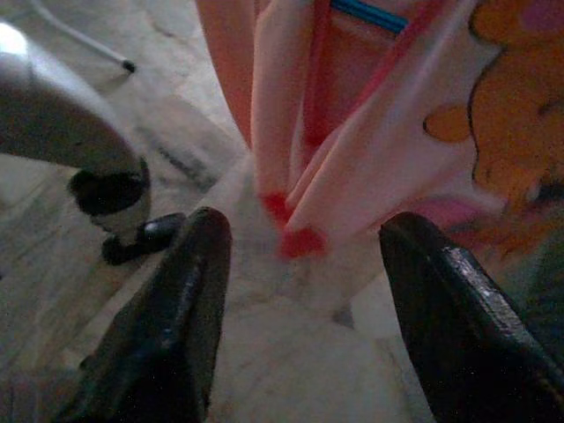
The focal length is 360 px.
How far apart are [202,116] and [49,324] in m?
0.577

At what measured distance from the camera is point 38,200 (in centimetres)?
79.9

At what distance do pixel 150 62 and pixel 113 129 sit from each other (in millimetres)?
718

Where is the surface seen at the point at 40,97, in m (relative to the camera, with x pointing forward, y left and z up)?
(0.280, 0.191, 0.086)

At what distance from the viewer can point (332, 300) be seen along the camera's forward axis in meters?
0.753

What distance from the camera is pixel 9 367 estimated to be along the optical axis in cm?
65.7

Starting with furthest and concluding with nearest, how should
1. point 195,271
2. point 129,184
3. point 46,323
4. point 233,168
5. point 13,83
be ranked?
1. point 233,168
2. point 46,323
3. point 129,184
4. point 13,83
5. point 195,271

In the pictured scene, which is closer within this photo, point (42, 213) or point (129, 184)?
point (129, 184)

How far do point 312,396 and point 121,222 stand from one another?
1.575ft

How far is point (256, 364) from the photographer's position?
0.685 metres

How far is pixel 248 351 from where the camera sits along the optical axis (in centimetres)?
69.4

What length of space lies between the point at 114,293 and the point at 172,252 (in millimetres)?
728

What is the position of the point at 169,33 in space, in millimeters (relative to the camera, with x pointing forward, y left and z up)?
(1035, 326, 506)

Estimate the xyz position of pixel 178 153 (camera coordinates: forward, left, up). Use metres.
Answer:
(0.867, 0.251, 0.128)

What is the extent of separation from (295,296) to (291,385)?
0.171 m

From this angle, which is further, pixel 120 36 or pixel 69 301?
pixel 120 36

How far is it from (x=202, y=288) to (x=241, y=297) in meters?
0.693

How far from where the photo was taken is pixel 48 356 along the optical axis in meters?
0.664

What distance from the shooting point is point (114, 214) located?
0.464m

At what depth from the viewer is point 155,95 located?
3.073 ft

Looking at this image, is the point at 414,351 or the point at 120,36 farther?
the point at 120,36

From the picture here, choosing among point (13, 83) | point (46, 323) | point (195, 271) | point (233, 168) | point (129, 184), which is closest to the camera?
point (195, 271)

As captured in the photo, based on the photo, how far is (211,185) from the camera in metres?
0.836
